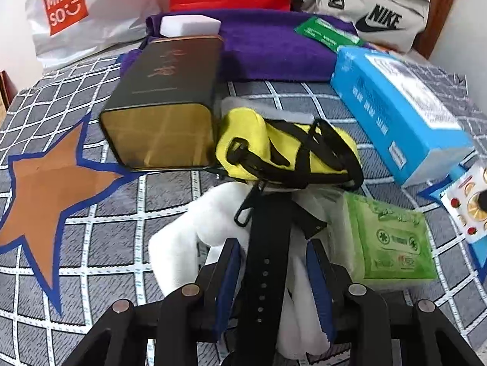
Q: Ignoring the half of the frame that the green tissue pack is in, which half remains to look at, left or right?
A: left
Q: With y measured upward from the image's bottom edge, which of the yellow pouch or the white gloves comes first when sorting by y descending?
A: the yellow pouch
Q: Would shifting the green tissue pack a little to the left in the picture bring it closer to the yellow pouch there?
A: yes
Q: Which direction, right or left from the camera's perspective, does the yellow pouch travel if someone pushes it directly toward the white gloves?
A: left
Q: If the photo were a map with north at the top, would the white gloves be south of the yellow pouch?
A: yes
